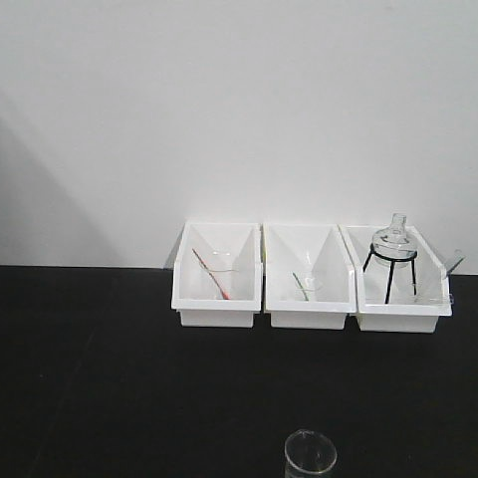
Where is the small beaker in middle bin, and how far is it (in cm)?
(304, 292), 96.7 cm
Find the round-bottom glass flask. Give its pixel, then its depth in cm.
(391, 245), 92.0 cm
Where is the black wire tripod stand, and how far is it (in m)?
(412, 258), 0.945 m
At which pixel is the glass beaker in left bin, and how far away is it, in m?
(218, 266), 1.043 m
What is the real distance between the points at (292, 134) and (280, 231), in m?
0.200
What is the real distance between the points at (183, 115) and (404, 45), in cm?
42.2
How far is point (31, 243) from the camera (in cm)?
107.0
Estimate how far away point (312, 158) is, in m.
0.962
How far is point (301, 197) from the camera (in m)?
0.997
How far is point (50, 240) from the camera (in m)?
1.060
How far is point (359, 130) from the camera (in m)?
0.940
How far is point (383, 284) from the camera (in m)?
1.013
